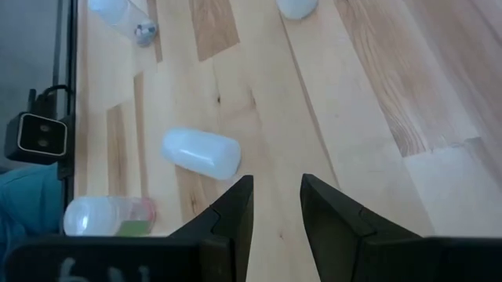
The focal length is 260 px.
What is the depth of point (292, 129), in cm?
19.9
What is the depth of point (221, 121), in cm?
22.7
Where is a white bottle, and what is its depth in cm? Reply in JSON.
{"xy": [205, 152], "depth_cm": 19.1}
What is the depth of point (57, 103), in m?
0.322
